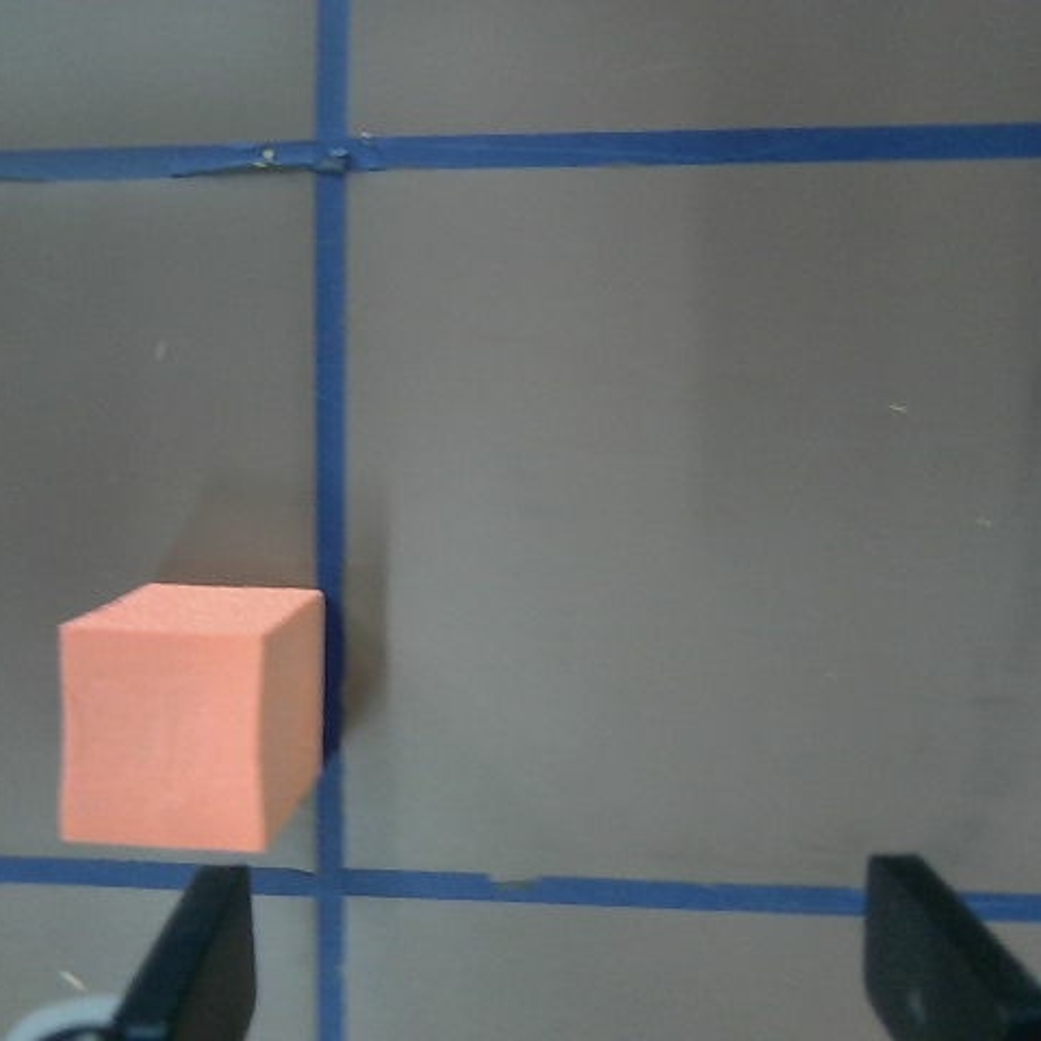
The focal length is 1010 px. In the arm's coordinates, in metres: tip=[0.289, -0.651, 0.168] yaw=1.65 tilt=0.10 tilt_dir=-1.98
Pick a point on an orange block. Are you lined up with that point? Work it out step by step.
Orange block: at (191, 682)
Going straight down, the gripper lands at: (562, 671)
Error right in the picture ≈ -0.100 m
Error up in the picture ≈ 0.010 m
Picture right, in the arm's axes = (cos(yaw), sin(yaw)) = (cos(1.65), sin(1.65)) = (-0.079, 0.997)
Picture up, in the arm's axes = (-sin(yaw), cos(yaw)) = (-0.997, -0.079)
Move = error right × picture right + error up × picture up = -0.100 × (-0.079, 0.997) + 0.010 × (-0.997, -0.079) = (-0.002, -0.100) m
Goal = tip + move = (0.289, -0.651) + (-0.002, -0.100) = (0.287, -0.751) m
Length of the move = √((-0.002)² + (-0.100)²) = 0.100 m
Lined up (within 0.02 m)? 0.100 ≥ 0.02, so no
